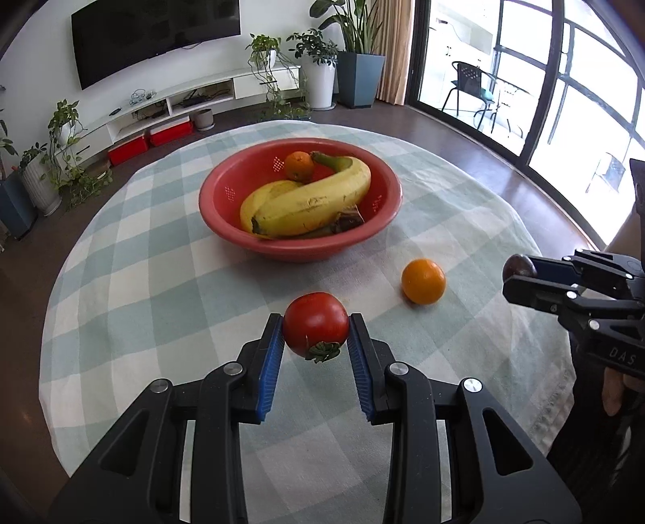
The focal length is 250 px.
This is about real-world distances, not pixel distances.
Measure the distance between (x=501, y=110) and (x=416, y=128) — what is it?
1216 millimetres

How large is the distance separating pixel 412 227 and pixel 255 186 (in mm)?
188

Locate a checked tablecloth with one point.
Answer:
(161, 262)

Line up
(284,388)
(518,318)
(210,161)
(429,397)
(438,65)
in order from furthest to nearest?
(438,65)
(210,161)
(518,318)
(284,388)
(429,397)

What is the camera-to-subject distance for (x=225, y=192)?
24.6cm

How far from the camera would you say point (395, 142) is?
41.3 centimetres

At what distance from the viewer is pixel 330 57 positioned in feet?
4.792

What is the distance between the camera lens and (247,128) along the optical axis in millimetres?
452

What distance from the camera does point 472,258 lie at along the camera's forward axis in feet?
0.766

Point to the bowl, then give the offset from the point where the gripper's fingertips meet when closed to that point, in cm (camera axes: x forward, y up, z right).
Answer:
[300,241], offset (4.2, 4.7, -0.9)

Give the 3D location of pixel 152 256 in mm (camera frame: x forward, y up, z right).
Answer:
(232, 2, -178)

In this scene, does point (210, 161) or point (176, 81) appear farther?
point (176, 81)

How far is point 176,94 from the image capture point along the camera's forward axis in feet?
4.135

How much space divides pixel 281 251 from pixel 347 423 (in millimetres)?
128

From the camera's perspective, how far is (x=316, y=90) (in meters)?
1.683

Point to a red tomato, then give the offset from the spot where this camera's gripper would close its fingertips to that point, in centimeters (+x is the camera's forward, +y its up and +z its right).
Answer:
(315, 322), offset (-2.7, 0.8, 0.1)

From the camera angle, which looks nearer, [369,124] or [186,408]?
[186,408]

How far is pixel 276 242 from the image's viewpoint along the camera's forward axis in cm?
17.0

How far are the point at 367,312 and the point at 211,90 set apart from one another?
2082 mm

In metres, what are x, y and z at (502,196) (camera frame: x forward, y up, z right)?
(1.180, 0.383, 1.157)
